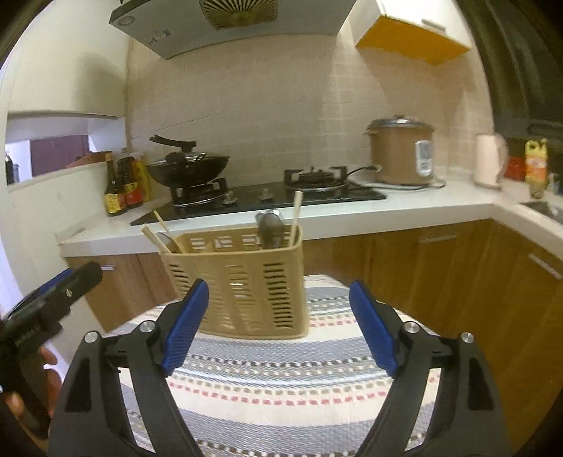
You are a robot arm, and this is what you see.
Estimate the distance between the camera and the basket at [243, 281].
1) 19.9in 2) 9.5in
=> 2)
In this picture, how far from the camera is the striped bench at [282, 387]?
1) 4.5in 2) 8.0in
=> 2)
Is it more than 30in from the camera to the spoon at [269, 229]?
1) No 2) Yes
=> 1)
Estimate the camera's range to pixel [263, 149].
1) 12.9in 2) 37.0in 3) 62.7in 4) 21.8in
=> 2)
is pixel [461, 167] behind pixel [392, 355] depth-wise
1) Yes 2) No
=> 1)
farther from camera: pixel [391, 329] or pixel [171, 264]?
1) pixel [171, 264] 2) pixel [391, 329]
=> 1)
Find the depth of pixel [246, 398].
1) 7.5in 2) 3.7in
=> 1)
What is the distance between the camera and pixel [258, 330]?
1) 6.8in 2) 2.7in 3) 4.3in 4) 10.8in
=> 4)
